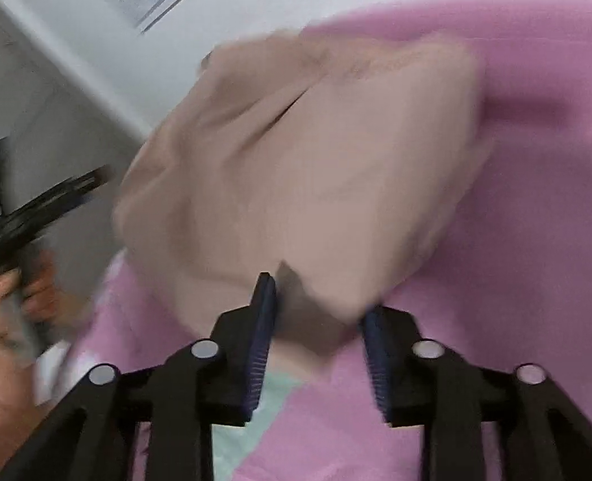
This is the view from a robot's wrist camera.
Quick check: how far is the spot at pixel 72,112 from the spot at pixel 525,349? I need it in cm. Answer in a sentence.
The estimated distance from the spot at pixel 525,349 to the spot at pixel 72,112 is 140.0 centimetres.
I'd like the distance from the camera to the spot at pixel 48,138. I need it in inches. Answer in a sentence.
Looking through the camera, the spot at pixel 48,138 is about 39.9 inches away.
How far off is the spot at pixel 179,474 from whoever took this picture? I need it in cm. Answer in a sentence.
In camera coordinates, the spot at pixel 179,474 has a depth of 4.8 centimetres.
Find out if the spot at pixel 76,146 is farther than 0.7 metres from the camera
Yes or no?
yes
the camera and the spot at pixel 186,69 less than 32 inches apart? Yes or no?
yes
